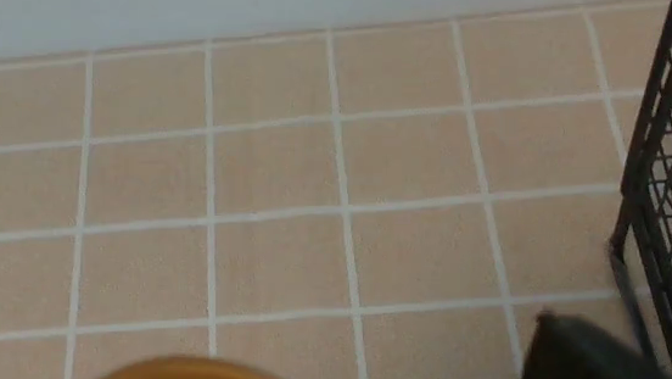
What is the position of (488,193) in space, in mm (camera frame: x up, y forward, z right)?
(-1, 398, 53)

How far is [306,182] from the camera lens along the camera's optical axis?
40.3 centimetres

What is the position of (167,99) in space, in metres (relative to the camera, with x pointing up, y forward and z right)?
(0.035, 0.426, -0.066)

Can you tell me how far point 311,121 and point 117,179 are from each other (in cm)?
7.6

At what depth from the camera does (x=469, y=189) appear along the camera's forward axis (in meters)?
0.399

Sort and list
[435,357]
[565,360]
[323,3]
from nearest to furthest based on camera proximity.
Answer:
1. [565,360]
2. [435,357]
3. [323,3]

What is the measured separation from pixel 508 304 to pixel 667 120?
8.5cm

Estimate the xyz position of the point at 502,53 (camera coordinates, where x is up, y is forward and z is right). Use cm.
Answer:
(5.3, 43.4, 6.3)

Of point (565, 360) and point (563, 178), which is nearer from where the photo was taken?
point (565, 360)

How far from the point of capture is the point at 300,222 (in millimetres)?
393

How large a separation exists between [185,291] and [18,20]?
5.37 inches

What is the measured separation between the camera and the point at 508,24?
0.442 metres

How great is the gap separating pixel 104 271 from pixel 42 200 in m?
0.041

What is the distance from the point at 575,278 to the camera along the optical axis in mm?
378

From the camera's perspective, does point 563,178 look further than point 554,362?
Yes

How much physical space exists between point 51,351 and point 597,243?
0.614 feet

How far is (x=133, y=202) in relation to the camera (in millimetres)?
399

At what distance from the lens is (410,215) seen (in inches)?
15.51

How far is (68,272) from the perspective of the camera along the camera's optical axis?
0.384 metres

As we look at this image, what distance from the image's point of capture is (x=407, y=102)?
0.422 meters

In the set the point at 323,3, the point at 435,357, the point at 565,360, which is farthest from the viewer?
the point at 323,3

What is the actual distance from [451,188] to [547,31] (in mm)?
84

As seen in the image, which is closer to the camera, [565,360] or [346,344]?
[565,360]
